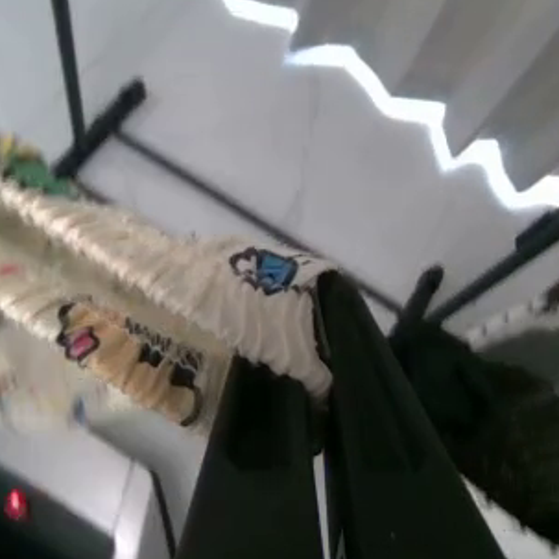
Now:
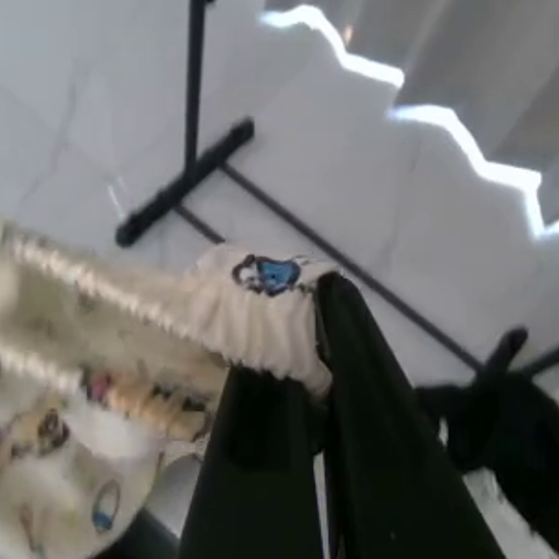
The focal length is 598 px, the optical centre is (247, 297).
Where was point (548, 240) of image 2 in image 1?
[455, 173]
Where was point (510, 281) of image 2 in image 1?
[421, 220]
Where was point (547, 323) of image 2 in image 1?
[460, 260]
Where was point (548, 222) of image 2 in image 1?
[455, 153]
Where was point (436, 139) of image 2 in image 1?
[335, 81]
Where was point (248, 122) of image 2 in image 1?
[137, 83]
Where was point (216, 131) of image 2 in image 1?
[104, 96]
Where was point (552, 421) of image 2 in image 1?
[467, 363]
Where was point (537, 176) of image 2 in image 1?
[441, 108]
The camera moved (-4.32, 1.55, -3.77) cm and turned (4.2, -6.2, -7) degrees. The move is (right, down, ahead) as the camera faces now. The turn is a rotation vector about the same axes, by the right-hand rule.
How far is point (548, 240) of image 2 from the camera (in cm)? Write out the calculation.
Match in image 1: (455, 173)
Lens distortion: small
Without the rotation = (455, 173) rotated by (-4.2, 6.2, 7) degrees = (539, 244)
Disparity in x = 539 - 548 = -9 px, too small to triangulate
Depth by eye ≈ 130.8 cm
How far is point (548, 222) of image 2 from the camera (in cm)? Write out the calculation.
Match in image 1: (455, 153)
Lens distortion: small
Without the rotation = (455, 153) rotated by (-4.2, 6.2, 7) degrees = (541, 224)
Disparity in x = 541 - 548 = -7 px, too small to triangulate
Depth by eye ≈ 132.2 cm
